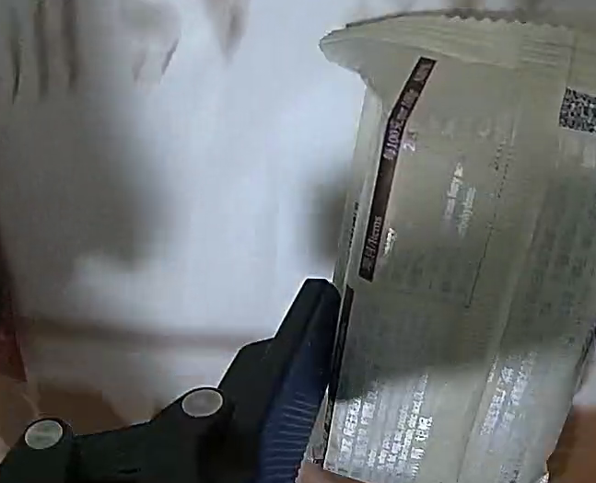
Could you estimate how far the spot at pixel (559, 7) is from the camera? A rough figure will do.
0.10 metres
Let me know the depth of the spot at pixel (552, 157). A rough figure will do.
0.09 metres
If you measured from the camera, would the spot at pixel (246, 83) or the spot at pixel (536, 93) be closer?
the spot at pixel (536, 93)
what is the distance from camera to the spot at pixel (87, 281) minus the distance to the spot at pixel (350, 42)
A rough figure will do.
0.07 metres
Give me the range from the camera to the spot at pixel (458, 25). A rough figure will do.
0.10 metres
How far off is the spot at pixel (87, 281) from the spot at pixel (458, 25)? A rough figure will do.
0.13 metres
